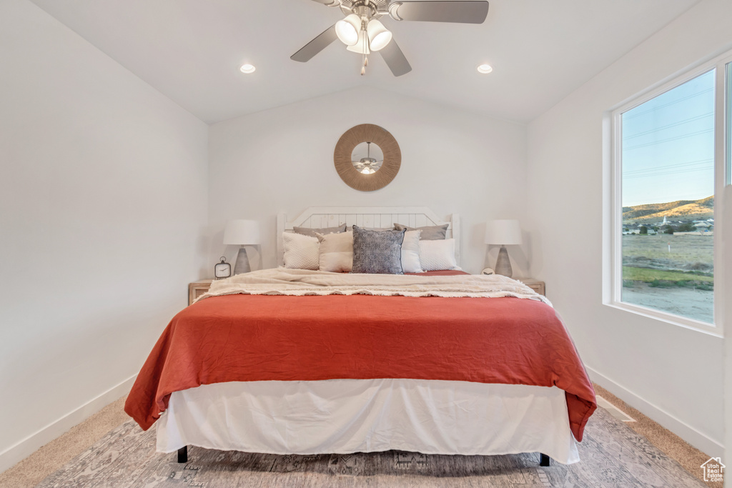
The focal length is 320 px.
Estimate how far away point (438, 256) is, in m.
2.959
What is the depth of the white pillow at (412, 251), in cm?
279.4
